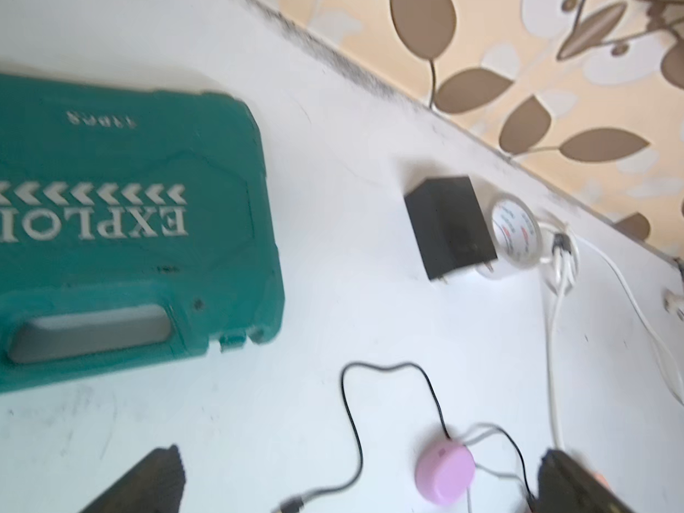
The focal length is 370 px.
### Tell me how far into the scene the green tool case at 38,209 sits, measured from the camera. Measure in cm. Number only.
22.7

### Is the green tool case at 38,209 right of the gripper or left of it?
left

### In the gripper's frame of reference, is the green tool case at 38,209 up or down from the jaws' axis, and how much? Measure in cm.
up by 1.2

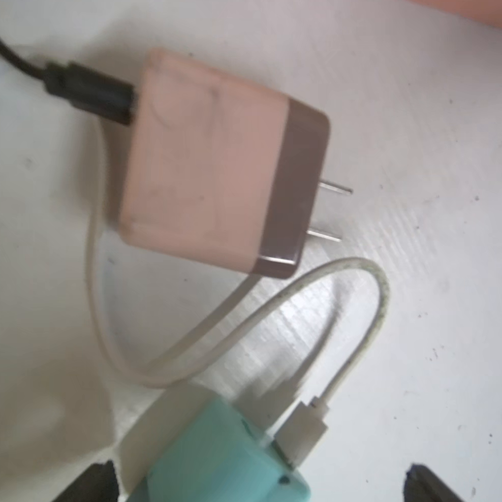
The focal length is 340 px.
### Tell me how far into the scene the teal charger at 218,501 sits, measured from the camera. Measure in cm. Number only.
9.8

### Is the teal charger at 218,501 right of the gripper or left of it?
left

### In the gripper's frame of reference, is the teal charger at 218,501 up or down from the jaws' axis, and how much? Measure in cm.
down by 0.7

